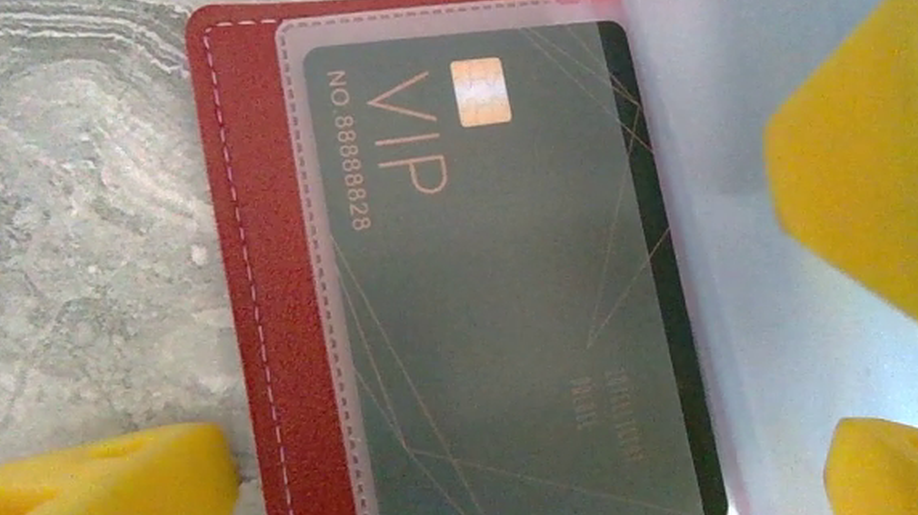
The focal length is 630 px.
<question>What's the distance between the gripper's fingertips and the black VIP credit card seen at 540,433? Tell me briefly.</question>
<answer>Something like 0.5 centimeters.</answer>
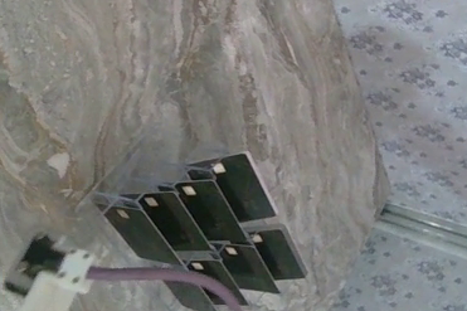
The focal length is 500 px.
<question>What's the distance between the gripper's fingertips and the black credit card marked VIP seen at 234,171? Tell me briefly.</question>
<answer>Something like 32.3 centimeters.</answer>
